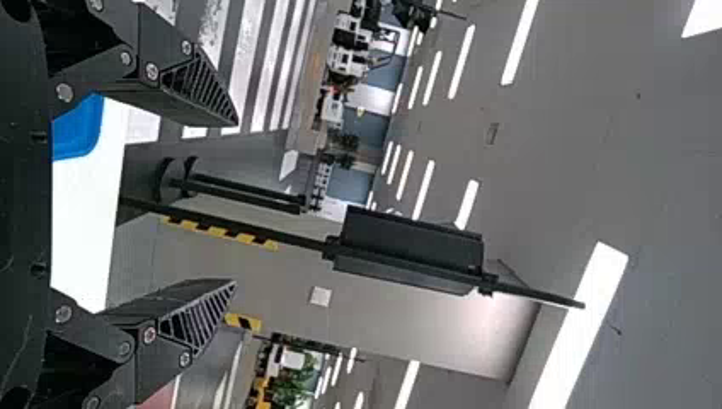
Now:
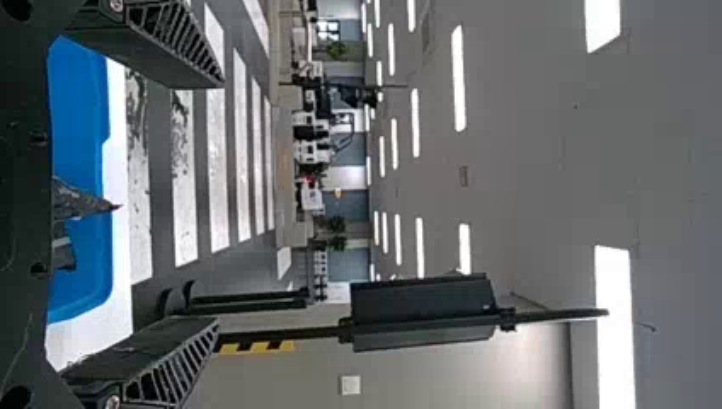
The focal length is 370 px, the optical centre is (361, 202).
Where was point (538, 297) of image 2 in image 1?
[524, 273]
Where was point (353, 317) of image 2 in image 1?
[341, 238]
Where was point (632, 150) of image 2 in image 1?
[679, 160]
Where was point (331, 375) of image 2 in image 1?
[304, 283]
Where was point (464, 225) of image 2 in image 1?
[474, 182]
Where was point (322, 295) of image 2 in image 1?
[316, 206]
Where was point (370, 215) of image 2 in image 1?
[384, 143]
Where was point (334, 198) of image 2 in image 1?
[355, 116]
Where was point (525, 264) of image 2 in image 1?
[520, 237]
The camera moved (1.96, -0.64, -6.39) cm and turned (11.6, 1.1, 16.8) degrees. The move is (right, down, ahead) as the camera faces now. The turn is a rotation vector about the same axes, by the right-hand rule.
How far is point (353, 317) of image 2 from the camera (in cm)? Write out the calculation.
In image 1: (341, 238)
Lens distortion: small
Corrected for the turn = (341, 238) rotated by (-11.6, -1.1, -16.8) degrees = (356, 321)
Disparity in y = 321 - 317 = 4 px, too small to triangulate
Estimated depth ≈ 170.8 cm
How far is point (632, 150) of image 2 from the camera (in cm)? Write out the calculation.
In image 1: (679, 160)
Lens distortion: small
Corrected for the turn = (679, 160) rotated by (-11.6, -1.1, -16.8) degrees = (645, 149)
Disparity in x = 645 - 632 = 13 px
Pixels from centre = 645 - 361 = 284 px
Depth = (focal length · move right - pixels from centre · move ahead) / disparity = (370 · 1.96 - 284 · (-6.39)) / 13 = (725.2 - (-1814.76)) / 13 = 2539.96 / 13 = 195.4 cm
